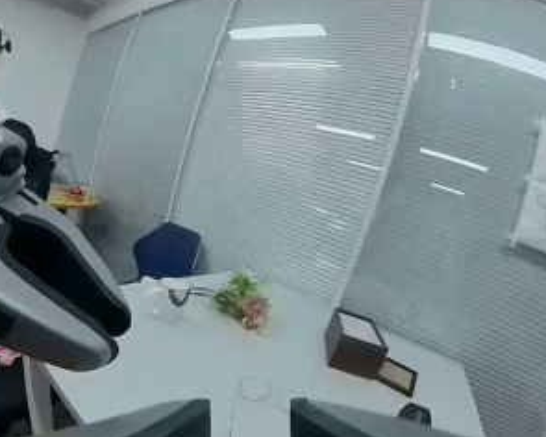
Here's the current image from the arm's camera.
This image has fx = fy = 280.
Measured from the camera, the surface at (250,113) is one hundred forty-two centimetres away.
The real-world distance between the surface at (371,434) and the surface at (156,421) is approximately seven centimetres.
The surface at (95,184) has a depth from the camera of two hundred eleven centimetres.
